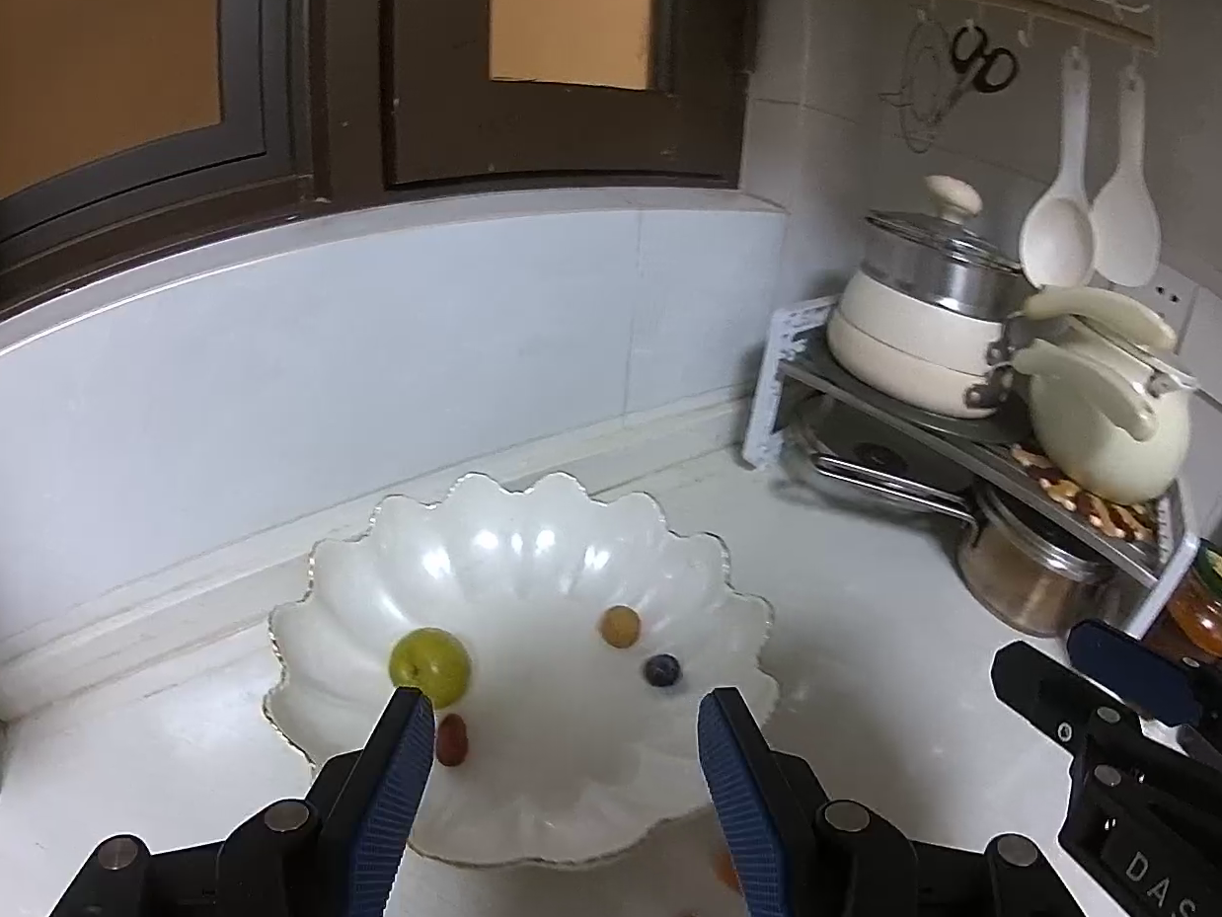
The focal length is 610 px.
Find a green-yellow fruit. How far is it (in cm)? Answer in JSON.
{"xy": [432, 660], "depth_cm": 32.9}
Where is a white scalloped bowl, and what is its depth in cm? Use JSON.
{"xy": [580, 754], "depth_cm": 33.4}
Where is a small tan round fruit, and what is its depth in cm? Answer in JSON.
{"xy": [619, 625], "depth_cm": 38.6}
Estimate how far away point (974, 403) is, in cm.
39.3
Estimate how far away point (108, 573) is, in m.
0.33
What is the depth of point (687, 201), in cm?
45.3
